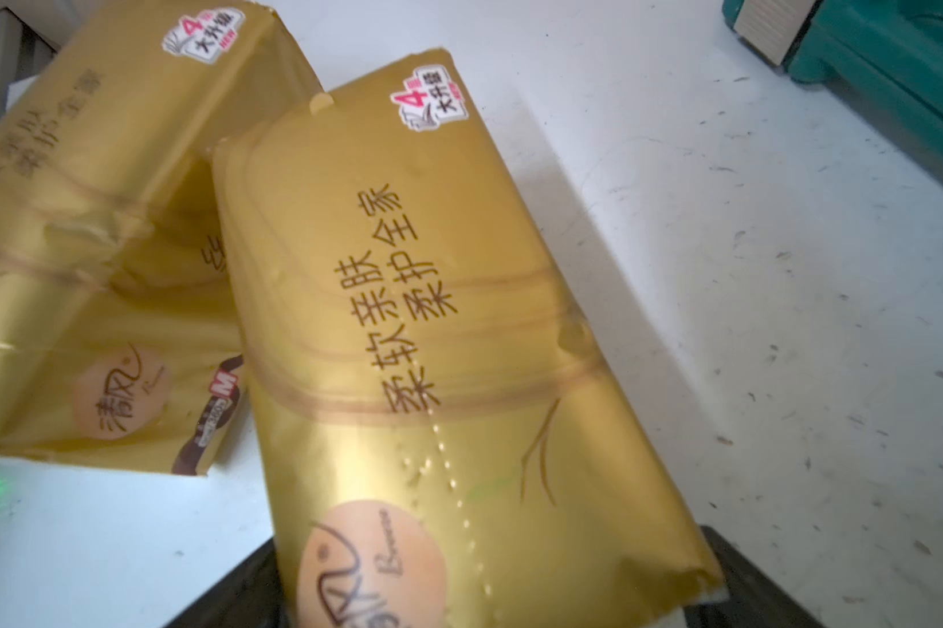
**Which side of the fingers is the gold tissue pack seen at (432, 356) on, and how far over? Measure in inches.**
left: 0.4

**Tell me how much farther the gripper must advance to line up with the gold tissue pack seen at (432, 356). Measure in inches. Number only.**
0.3

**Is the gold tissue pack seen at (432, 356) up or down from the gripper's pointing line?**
up

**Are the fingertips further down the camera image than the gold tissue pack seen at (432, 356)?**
yes

